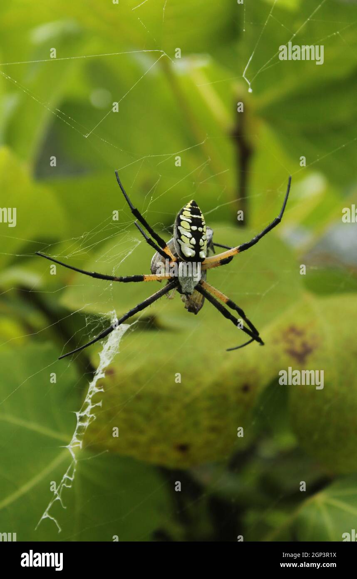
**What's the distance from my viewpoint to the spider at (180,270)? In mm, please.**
207 millimeters

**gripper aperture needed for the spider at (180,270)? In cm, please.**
6.2 centimeters

